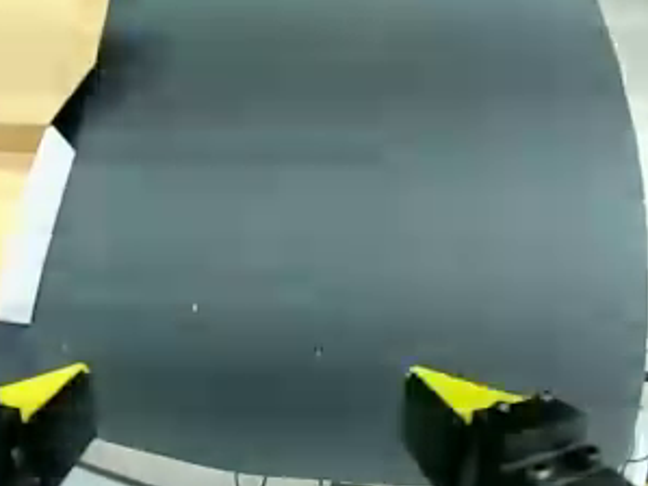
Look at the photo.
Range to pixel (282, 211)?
30.9 cm
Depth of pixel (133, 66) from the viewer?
33.7 cm
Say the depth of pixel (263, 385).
28.2 cm
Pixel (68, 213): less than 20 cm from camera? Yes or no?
no
